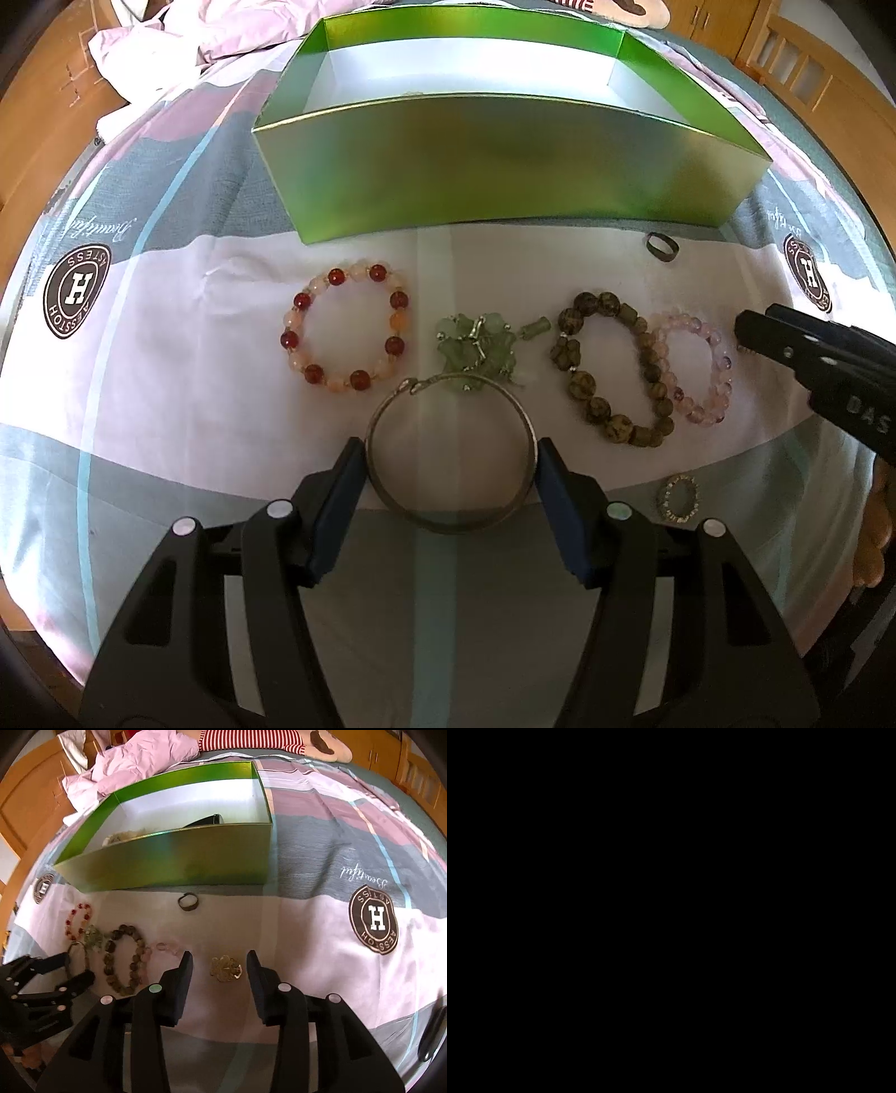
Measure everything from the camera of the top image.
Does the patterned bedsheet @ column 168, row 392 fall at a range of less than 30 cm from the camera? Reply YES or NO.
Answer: YES.
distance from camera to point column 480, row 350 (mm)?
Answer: 138 mm.
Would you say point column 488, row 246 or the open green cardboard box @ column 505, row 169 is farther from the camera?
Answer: Point column 488, row 246.
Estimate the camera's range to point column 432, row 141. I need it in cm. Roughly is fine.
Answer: 11 cm.
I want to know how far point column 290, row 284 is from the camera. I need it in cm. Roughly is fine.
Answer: 15 cm.
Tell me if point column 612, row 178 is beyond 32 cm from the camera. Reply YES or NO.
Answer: NO.
